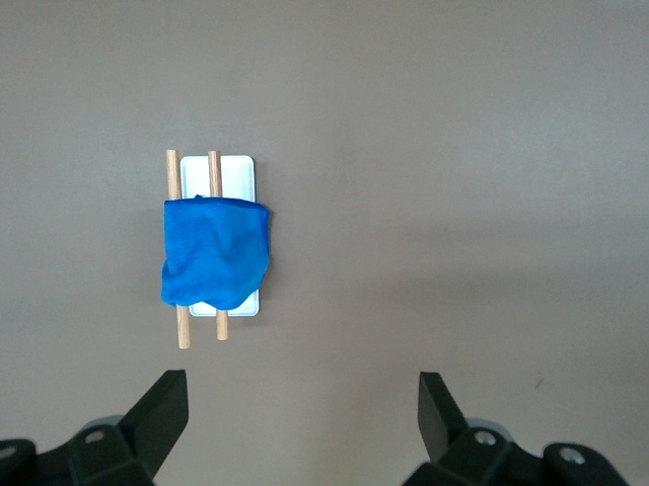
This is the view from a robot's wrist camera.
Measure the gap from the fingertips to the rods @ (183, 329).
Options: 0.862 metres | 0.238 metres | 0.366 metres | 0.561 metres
0.366 metres
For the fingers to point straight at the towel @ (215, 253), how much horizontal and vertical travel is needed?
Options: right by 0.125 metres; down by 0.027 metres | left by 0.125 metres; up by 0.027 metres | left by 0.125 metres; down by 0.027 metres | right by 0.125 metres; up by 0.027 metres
left by 0.125 metres; up by 0.027 metres
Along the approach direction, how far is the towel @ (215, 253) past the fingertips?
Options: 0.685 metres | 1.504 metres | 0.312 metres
0.312 metres
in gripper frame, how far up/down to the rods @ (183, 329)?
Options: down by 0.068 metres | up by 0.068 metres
down by 0.068 metres
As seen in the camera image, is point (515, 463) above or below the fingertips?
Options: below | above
below
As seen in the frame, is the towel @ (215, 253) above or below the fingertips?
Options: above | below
above
